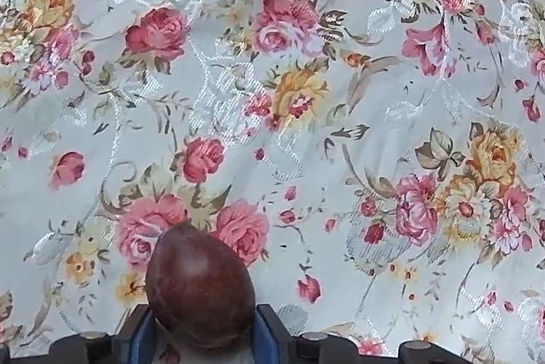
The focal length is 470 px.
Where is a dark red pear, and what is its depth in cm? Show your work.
Pixel: (198, 286)
Opposite edges: (175, 335), (226, 246)
Size in pixels = sqrt((226 - 175)**2 + (335 - 246)**2) = 103 px
Physical size ~ 3.2 cm
Depth = focal length * physical size / size in pixels = 470 * 3.2 / 103 = 14.6 cm
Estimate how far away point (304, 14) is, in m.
0.179
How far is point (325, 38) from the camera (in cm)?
17.8
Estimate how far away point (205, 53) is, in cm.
17.8
